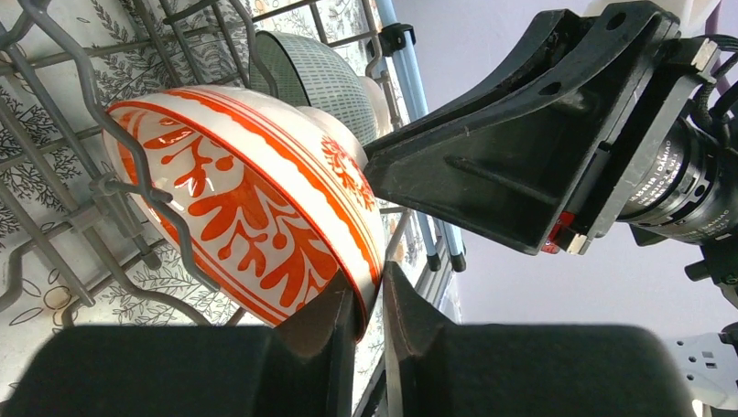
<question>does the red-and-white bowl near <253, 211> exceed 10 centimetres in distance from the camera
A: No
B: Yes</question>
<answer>B</answer>
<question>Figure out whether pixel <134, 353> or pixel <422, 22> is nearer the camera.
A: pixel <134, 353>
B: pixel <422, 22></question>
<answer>A</answer>
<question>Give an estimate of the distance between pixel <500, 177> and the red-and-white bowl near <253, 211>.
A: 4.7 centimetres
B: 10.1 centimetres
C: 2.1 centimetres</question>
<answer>B</answer>
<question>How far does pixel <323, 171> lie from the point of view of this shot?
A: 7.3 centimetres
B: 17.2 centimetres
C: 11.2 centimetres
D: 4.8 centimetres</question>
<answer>C</answer>
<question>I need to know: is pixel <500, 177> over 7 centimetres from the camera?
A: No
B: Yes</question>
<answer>B</answer>
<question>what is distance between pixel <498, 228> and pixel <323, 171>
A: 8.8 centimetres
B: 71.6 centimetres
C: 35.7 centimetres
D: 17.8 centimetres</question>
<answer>A</answer>
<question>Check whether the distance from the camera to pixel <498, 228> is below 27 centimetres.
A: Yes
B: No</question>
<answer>A</answer>
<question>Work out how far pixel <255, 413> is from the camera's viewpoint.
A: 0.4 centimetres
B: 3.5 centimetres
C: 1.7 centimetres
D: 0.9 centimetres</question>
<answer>B</answer>
